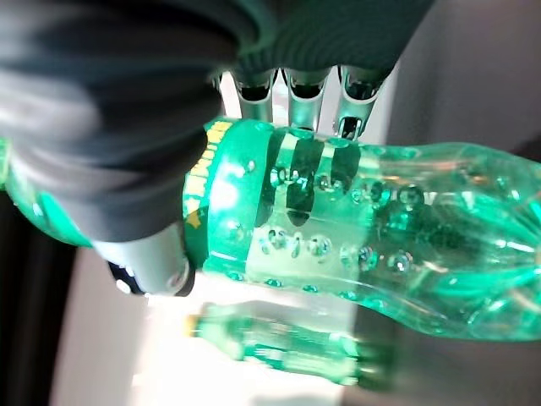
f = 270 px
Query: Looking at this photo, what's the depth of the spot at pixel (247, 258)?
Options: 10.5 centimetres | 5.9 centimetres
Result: 10.5 centimetres
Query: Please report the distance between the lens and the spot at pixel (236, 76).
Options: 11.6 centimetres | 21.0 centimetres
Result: 11.6 centimetres
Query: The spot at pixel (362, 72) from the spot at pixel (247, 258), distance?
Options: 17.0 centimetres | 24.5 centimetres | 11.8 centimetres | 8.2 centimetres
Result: 8.2 centimetres
